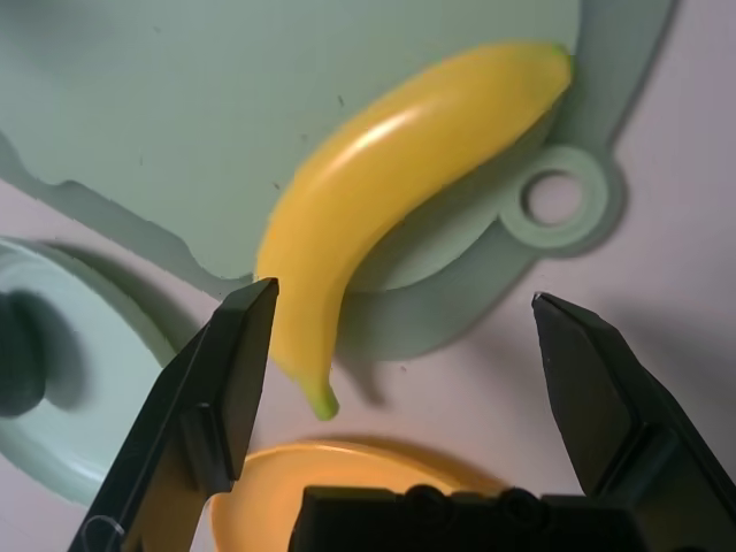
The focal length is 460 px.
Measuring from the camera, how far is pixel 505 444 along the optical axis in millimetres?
207

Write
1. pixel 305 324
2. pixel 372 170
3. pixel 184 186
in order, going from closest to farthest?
pixel 372 170, pixel 305 324, pixel 184 186

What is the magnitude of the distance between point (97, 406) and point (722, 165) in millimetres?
353

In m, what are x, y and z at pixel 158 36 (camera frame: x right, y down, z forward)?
(-0.089, -0.103, 0.191)

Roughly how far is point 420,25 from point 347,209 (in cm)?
6.9

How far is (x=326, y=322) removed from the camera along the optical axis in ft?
0.58

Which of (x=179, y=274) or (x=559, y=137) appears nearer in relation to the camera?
(x=559, y=137)

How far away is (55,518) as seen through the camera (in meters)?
0.38

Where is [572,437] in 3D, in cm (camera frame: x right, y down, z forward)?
(4.6, 3.5, 10.1)

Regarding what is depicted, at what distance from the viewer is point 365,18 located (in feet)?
0.53

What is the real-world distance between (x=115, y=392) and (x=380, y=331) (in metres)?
0.19

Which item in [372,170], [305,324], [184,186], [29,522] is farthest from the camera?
[29,522]

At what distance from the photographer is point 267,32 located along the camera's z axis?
0.573ft

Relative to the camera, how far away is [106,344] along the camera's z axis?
0.27 metres

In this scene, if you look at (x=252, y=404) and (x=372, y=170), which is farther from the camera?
(x=372, y=170)

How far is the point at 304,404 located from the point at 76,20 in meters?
0.21

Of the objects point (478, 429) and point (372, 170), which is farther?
point (478, 429)

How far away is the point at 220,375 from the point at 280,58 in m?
0.14

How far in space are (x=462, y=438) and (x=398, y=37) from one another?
17.3 cm

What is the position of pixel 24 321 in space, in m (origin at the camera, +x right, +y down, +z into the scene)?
(-0.215, 0.027, 0.282)

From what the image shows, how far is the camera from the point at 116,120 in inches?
8.42

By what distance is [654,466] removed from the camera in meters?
0.08

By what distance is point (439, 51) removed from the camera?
0.16 meters
